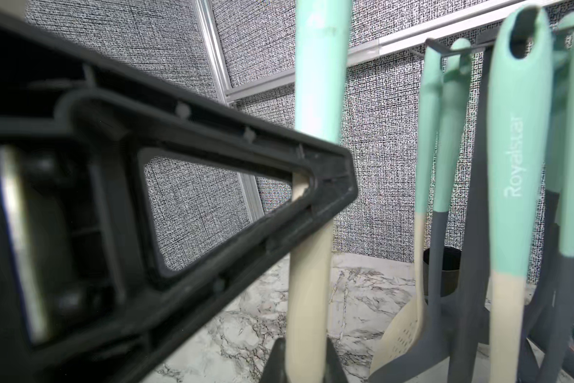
**Question:** Could you work out how far sideways the hand has to go to line up with the handle seen at 457,74? (Unit: mm) Answer in JSON. Use signs: + is right.
**Answer:** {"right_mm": 87}

**Question:** Along the direction of approach, how far does the handle seen at 457,74 lie ahead of the tips? (Unit: mm) Answer in JSON.
**Answer:** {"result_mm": 98}

